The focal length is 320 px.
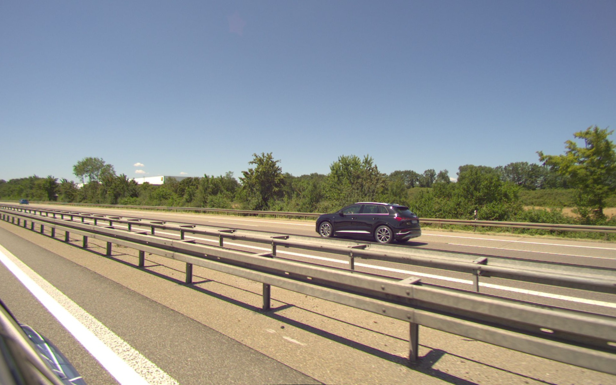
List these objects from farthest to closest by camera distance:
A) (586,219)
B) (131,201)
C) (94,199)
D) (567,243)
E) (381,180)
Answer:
(94,199) → (131,201) → (381,180) → (586,219) → (567,243)

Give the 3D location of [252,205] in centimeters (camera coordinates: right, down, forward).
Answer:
(-579, 156, 3661)

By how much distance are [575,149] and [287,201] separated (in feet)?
82.5

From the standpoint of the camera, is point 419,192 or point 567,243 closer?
point 567,243

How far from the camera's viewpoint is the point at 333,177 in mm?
33979

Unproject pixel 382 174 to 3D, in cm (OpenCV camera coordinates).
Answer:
(712, -151, 2878)

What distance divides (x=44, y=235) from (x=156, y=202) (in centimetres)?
4537

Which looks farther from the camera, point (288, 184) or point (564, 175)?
point (288, 184)

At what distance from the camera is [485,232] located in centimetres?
1001

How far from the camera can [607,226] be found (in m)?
15.7

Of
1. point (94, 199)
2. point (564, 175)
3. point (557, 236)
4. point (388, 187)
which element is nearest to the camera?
point (557, 236)

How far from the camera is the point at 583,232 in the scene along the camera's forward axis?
60.6 ft

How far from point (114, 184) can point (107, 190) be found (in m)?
2.69

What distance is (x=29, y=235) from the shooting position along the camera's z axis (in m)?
12.6

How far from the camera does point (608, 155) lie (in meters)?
18.7

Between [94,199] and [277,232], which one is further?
[94,199]

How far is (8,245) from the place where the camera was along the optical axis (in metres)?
9.85

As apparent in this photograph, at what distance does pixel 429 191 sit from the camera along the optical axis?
2544cm

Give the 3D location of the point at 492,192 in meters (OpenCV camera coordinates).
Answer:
(13.12, 0.06, 22.15)

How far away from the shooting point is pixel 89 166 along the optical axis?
78.5 meters

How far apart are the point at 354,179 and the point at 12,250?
25.5 metres

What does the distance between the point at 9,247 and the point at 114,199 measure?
6428cm

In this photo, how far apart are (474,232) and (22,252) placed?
1298 cm
